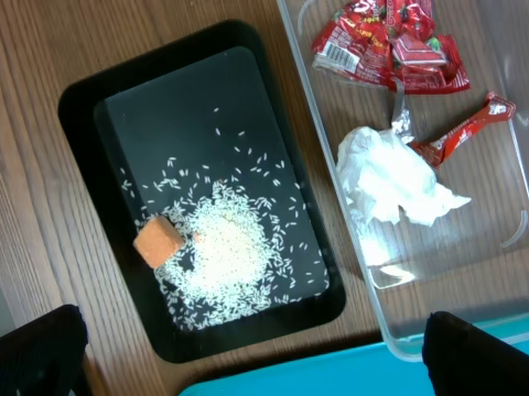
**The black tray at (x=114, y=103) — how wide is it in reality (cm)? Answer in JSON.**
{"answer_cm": 19.0}

